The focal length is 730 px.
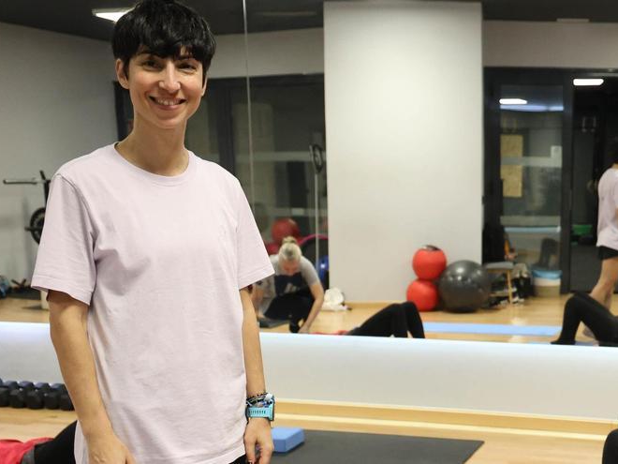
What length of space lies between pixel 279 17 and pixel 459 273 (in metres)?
1.42

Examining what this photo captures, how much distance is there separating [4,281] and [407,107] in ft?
7.87

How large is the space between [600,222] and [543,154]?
38 cm

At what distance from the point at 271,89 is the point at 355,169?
1.81ft

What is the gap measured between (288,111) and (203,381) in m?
2.49

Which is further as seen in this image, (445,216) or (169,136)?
(445,216)

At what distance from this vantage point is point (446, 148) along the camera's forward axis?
10.7ft

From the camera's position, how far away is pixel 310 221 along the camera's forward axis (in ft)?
11.5

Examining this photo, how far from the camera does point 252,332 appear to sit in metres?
1.19

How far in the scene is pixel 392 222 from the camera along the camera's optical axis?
3370 millimetres

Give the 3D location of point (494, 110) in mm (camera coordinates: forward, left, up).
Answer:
(3213, -814, 533)

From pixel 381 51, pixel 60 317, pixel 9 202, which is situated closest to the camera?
pixel 60 317

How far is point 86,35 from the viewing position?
11.8ft

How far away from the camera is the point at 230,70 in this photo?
3.43 meters

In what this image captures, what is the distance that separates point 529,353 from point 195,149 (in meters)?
1.83

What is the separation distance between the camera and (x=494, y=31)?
3144mm

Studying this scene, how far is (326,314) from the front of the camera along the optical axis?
11.6 feet

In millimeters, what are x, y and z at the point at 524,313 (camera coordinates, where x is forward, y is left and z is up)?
(3281, -964, -364)

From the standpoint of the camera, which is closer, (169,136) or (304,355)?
(169,136)

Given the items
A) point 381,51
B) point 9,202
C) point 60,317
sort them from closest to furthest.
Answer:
point 60,317 → point 381,51 → point 9,202

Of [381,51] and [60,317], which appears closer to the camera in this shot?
[60,317]

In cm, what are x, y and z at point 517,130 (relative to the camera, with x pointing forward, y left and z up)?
(321, -91, 44)

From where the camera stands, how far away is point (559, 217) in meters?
3.22
